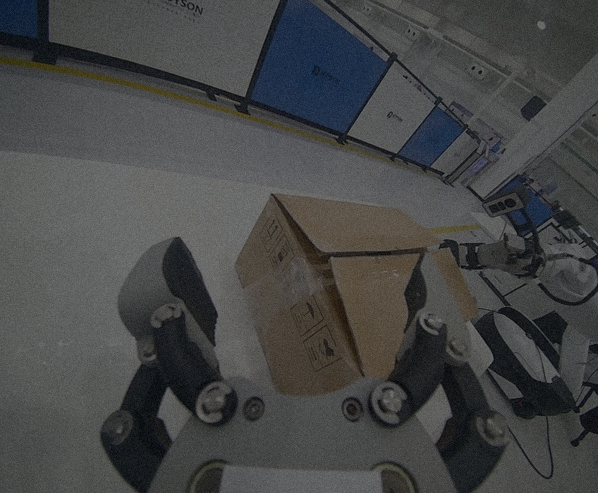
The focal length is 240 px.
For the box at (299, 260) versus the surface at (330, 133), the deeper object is the surface at (330, 133).
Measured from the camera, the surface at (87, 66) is 1.57 m away.
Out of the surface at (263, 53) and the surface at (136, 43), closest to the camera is the surface at (136, 43).
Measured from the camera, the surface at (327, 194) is 2.12 m away.
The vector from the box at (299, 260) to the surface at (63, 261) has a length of 0.29 m.
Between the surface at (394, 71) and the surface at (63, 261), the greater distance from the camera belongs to the surface at (394, 71).
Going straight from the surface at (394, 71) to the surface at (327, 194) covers 1.86 m.
